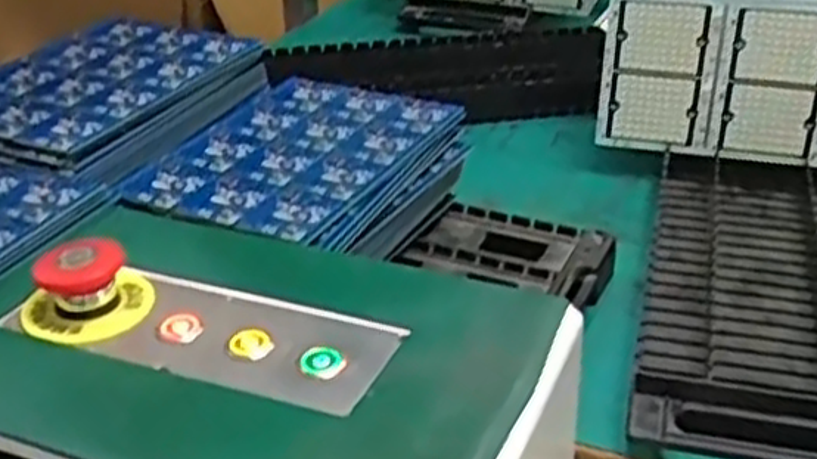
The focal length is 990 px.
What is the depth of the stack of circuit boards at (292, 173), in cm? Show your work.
Edge pixels: (121, 197), (463, 109)
True size: about 21.8 cm
Size in the image = sqrt((463 - 121)^2 + (197 - 109)^2) = 353 px
Distance from the camera = focal length * true size / size in the image = 990 * 21.8 / 353 = 61.1 cm
